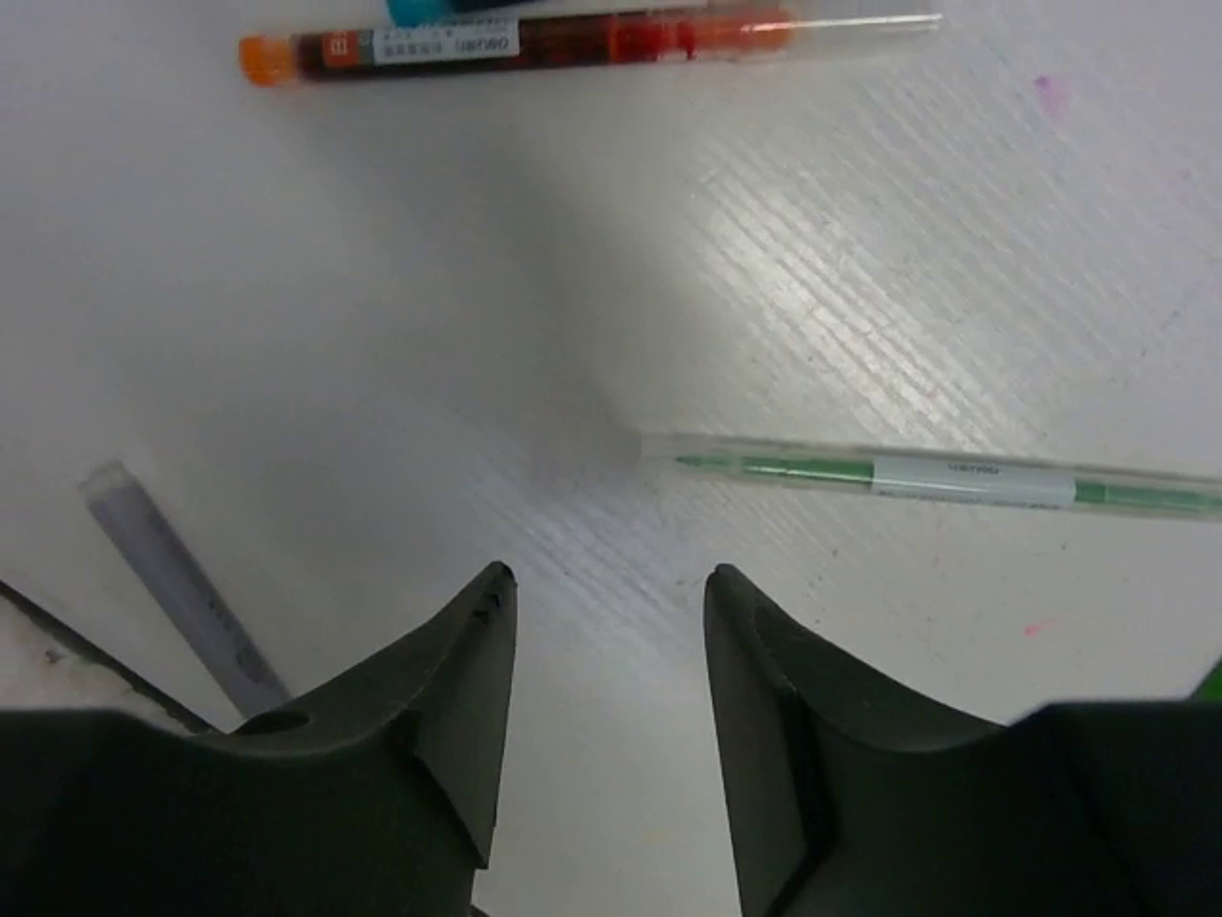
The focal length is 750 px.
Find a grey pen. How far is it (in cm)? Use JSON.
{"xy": [182, 583], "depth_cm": 19.4}
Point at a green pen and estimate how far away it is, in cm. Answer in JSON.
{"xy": [936, 474], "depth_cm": 18.2}
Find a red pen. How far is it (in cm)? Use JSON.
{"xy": [573, 39], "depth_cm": 14.9}
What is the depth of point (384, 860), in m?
0.063
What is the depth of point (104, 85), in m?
0.160
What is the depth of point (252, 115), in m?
0.161
